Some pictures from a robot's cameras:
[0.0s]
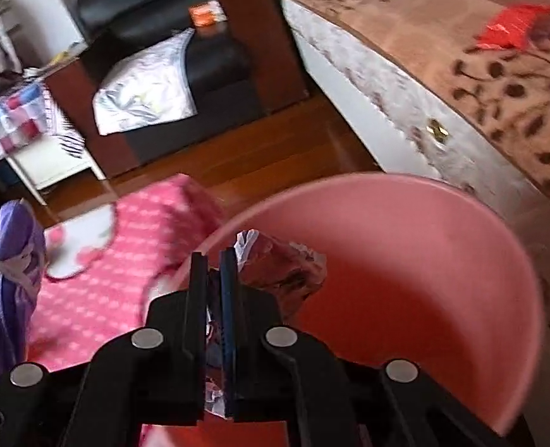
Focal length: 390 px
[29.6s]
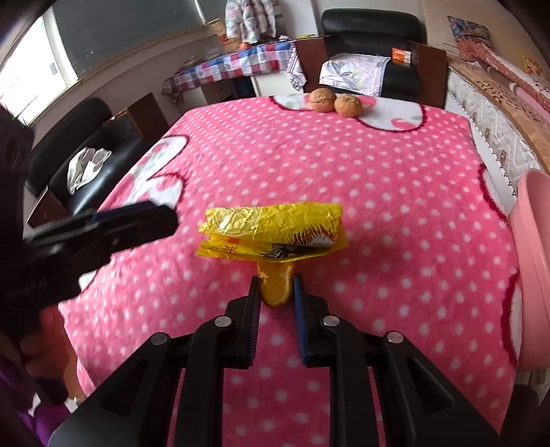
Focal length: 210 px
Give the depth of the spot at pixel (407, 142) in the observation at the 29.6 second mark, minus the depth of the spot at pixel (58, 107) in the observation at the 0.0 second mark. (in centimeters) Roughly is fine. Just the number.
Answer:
-109
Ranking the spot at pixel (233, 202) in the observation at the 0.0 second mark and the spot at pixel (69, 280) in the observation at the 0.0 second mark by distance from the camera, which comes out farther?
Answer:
spot at pixel (233, 202) in the observation at the 0.0 second mark
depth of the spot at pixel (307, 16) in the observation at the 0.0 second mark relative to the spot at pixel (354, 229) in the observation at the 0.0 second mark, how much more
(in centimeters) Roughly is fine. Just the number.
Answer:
66
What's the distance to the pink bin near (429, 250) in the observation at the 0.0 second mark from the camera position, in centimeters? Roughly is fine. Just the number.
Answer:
27
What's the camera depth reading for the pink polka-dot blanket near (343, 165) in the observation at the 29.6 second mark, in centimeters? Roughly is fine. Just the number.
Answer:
19
